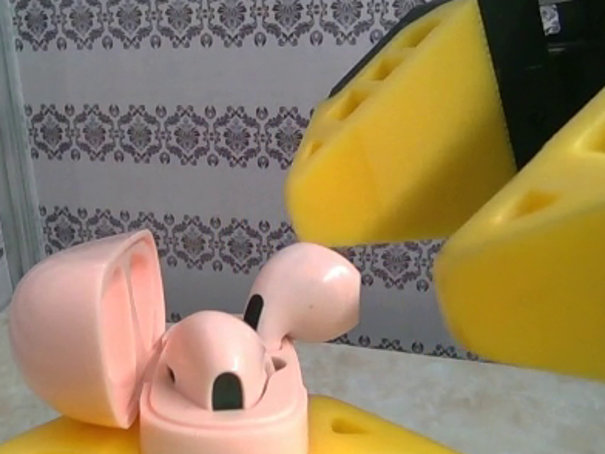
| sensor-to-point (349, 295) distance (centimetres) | 8.9 |
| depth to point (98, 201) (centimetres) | 73.5 |
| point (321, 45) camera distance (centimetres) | 61.9 |
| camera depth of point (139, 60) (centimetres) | 66.0 |
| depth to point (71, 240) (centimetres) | 75.0 |
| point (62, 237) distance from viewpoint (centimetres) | 76.5 |
